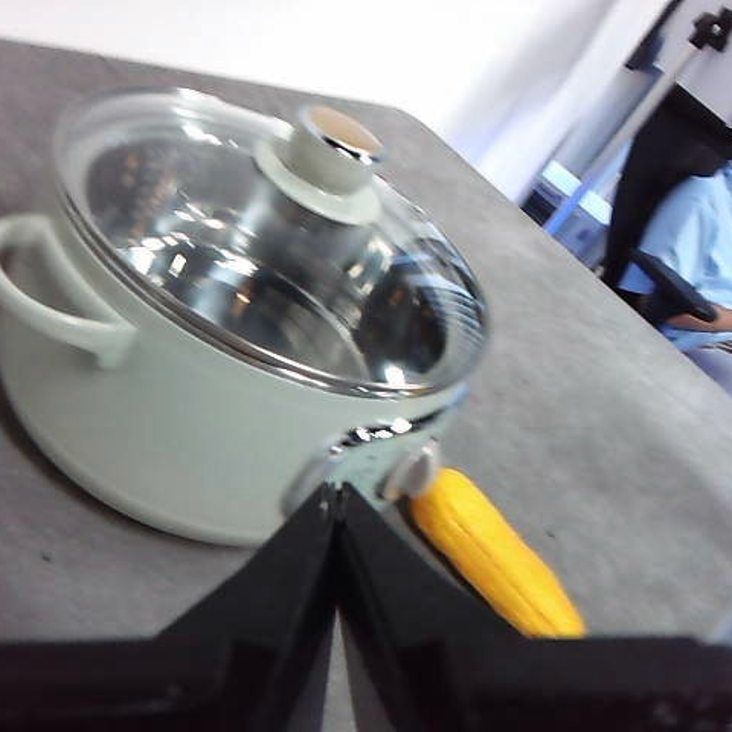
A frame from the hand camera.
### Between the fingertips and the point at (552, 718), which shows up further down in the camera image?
the point at (552, 718)

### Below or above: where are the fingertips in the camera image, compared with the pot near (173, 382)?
below

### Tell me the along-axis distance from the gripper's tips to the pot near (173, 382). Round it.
~6 in

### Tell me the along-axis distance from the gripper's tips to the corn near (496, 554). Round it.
~10 in

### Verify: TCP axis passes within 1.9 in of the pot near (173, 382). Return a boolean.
false

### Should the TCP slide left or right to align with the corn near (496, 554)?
right

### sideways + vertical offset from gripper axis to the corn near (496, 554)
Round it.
4 in to the right; 7 in down

